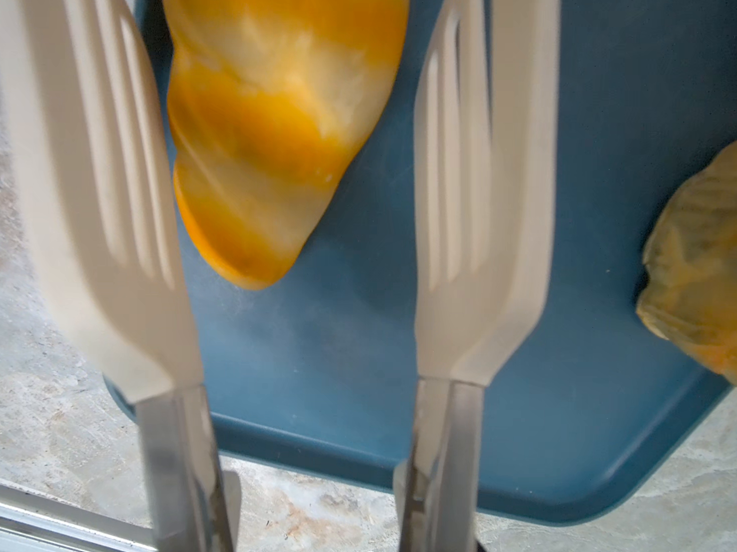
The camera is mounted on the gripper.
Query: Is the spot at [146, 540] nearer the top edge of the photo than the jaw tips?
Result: No.
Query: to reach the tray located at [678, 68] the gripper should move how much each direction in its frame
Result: The fingertips need to go 4.7 inches right, 4.2 inches up and 2.8 inches forward.
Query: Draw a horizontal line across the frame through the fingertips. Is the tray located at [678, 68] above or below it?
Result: The tray located at [678, 68] appears above the fingertips in the frame.
